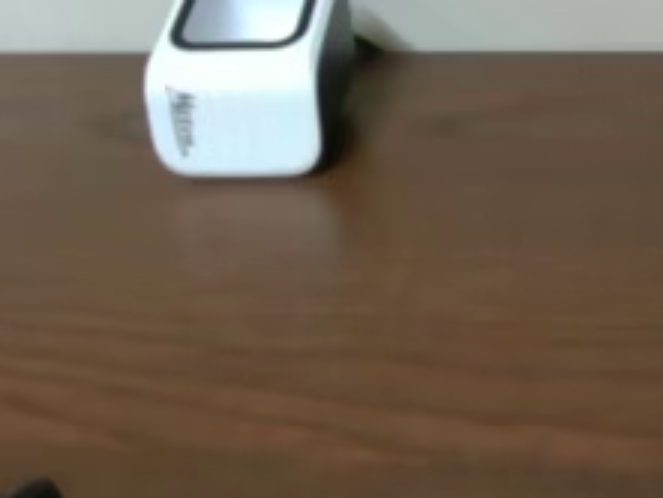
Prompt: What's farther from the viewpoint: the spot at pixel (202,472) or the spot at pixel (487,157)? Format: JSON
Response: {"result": "spot at pixel (487,157)"}

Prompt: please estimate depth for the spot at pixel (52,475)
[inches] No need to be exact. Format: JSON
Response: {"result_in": 14}

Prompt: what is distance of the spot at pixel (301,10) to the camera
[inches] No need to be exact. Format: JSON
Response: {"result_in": 20}

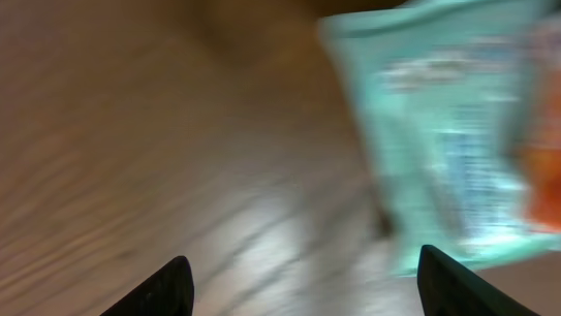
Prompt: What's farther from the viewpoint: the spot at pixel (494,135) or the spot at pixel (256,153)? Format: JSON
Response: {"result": "spot at pixel (256,153)"}

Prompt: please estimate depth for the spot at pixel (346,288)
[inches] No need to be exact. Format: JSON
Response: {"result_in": 8}

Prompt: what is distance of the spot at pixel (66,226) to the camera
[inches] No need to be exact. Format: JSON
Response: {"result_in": 7}

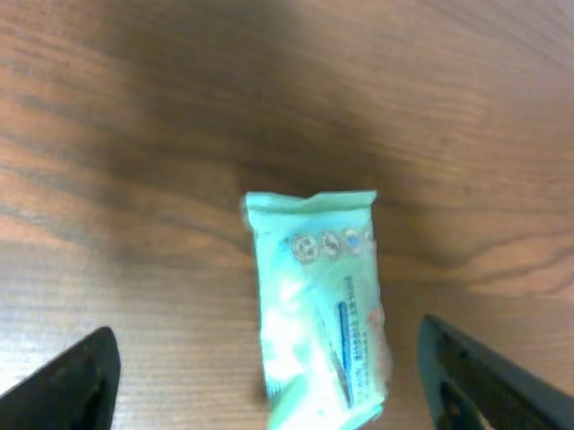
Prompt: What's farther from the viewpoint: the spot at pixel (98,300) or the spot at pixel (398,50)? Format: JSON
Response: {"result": "spot at pixel (398,50)"}

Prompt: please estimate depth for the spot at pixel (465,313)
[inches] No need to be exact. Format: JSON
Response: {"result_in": 11}

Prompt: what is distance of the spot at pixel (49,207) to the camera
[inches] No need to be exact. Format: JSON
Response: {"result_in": 6}

